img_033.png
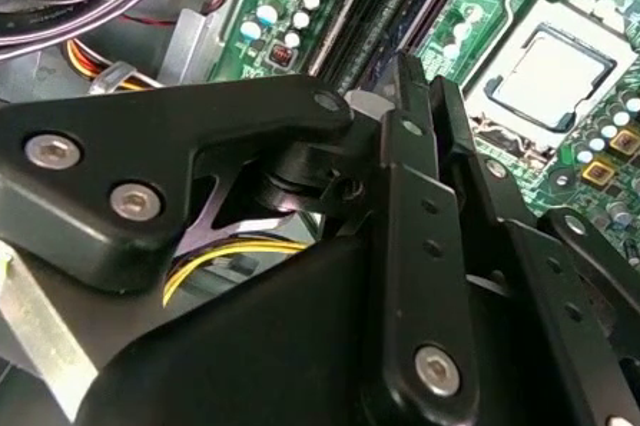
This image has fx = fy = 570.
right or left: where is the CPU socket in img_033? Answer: Right
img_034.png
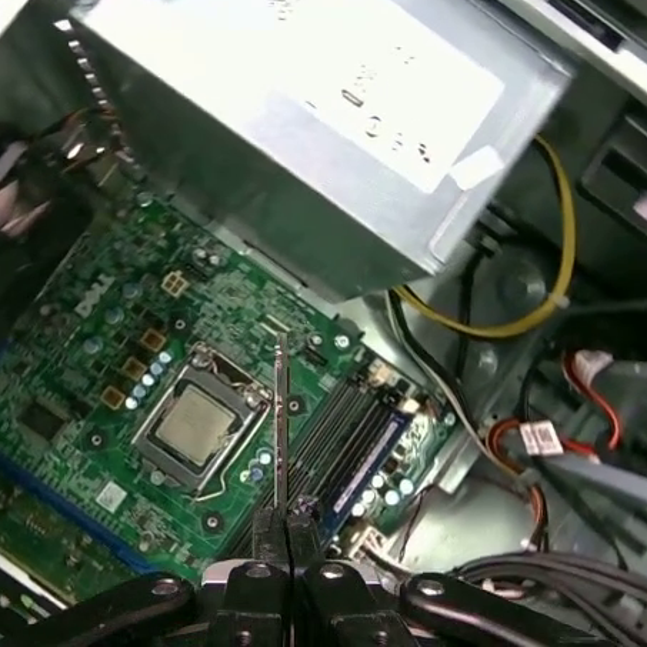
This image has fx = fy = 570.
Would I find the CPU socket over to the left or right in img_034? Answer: Left
